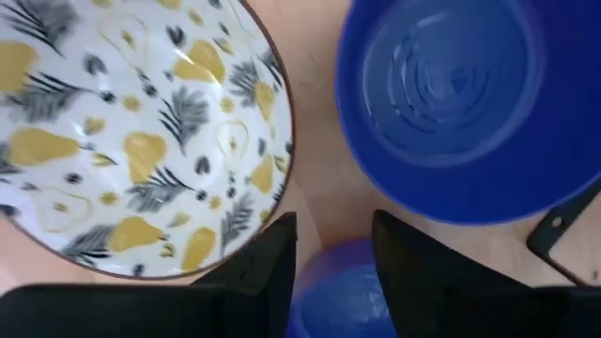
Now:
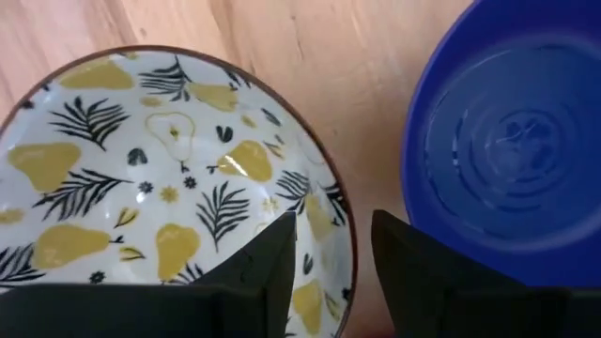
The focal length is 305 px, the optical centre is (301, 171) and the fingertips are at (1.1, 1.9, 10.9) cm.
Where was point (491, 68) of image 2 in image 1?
out of view
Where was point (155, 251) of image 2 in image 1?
[125, 157]
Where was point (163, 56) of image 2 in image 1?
out of view
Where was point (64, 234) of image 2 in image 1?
[35, 137]
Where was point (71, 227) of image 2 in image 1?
[41, 132]
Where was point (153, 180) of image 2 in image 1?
[114, 90]
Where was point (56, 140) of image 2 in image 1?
[11, 37]
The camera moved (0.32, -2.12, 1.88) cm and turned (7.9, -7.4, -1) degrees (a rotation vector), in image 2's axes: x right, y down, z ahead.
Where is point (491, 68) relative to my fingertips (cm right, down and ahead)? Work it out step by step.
Same point in image 1: out of view, so can't triangulate
Depth by eye: about 10.9 cm
Right of the camera: about 6.9 cm
Down from the camera: about -3.8 cm
Offset = (right, down, depth) - fingertips = (6.9, -3.8, 10.9) - (1.1, 1.9, 10.9) = (5.8, -5.7, 0.0) cm
Between the fingers? no
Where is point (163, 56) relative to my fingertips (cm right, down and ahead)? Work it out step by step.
Same point in image 1: out of view, so can't triangulate
Depth by eye: about 9.2 cm
Right of the camera = (x - centre x) * depth / focal length = (163 - 301) * 9.2 / 305 = -4.2 cm
Down from the camera = (y - centre y) * depth / focal length = (56 - 171) * 9.2 / 305 = -3.5 cm
Offset = (right, down, depth) - fingertips = (-4.2, -3.5, 9.2) - (1.1, 1.9, 10.9) = (-5.3, -5.4, -1.7) cm
Between the fingers? no
